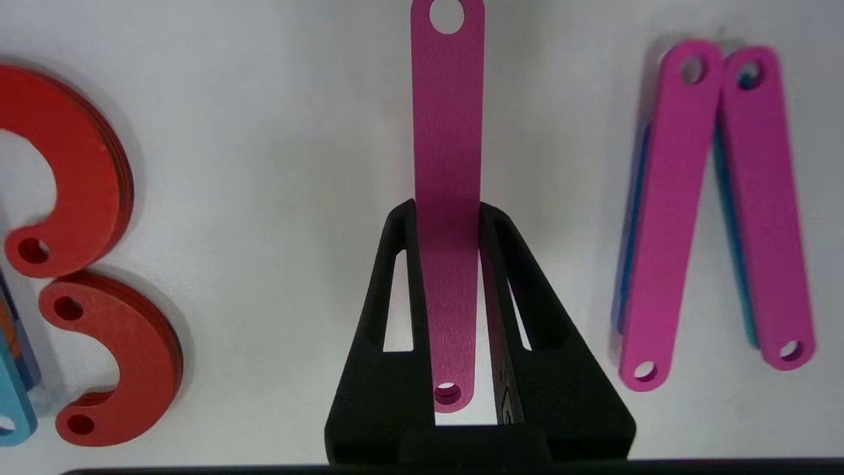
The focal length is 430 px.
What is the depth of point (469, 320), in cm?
13.1
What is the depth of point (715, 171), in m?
0.157
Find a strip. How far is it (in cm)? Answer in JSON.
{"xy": [446, 99], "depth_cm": 10.7}
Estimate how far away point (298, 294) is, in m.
0.163
